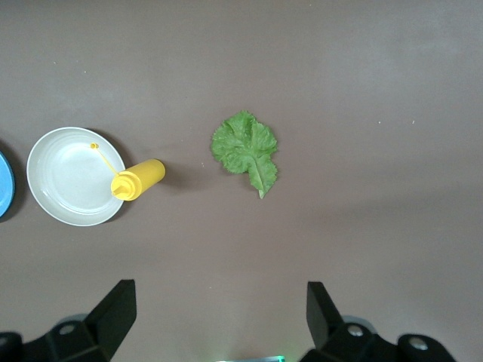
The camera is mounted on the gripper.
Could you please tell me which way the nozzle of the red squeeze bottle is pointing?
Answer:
The squeeze bottle is actually yellow, and its nozzle points toward the upper left, over the plate.
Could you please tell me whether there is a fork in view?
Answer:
No, there is no fork in view.
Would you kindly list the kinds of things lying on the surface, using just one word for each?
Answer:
Plate, bottle, leaf
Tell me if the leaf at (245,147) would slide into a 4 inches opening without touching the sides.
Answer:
No
